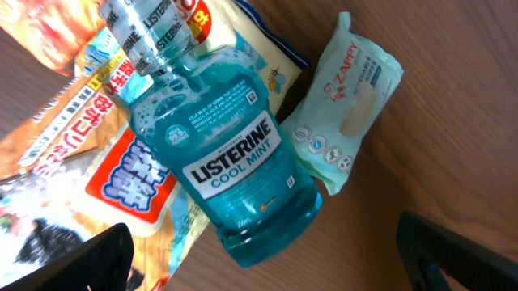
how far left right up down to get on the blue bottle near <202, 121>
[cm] 2.4cm left / 3.1cm up
